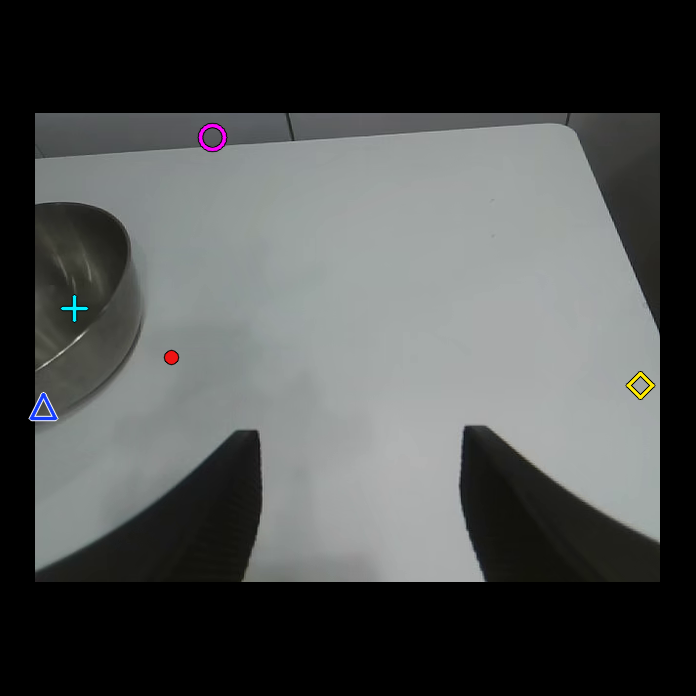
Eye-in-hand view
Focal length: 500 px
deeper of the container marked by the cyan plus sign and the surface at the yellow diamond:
container marked by the cyan plus sign
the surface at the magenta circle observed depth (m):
0.638
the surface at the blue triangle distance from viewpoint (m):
0.341
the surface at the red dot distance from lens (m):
0.401
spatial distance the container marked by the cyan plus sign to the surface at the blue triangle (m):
0.122
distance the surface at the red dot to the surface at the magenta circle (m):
0.359
